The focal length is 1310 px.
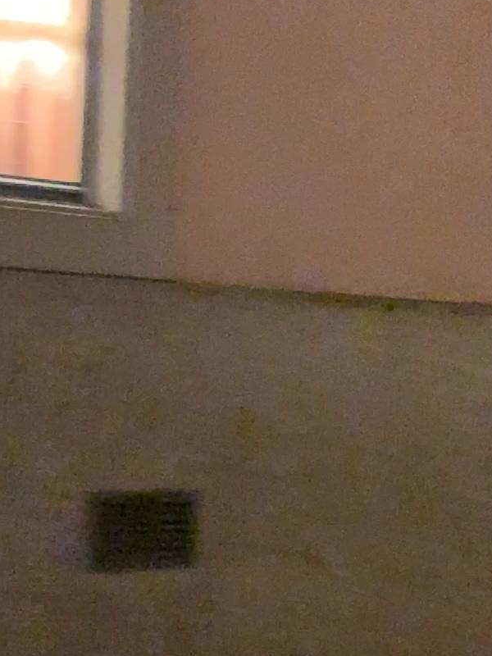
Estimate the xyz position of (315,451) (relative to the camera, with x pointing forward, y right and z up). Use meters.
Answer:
(3.47, 0.18, -0.33)

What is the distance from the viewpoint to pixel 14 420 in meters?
3.09

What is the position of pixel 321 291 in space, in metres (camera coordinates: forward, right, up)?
(3.49, 0.20, 0.10)

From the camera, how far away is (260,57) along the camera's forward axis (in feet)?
11.2

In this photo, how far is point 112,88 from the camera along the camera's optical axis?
3405 mm

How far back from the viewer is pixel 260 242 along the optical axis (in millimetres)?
3419

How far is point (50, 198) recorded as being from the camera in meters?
3.23

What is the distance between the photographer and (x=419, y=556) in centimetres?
363

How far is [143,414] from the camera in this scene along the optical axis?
3.25 meters

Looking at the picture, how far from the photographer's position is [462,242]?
3710mm

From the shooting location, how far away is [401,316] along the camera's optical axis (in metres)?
3.60
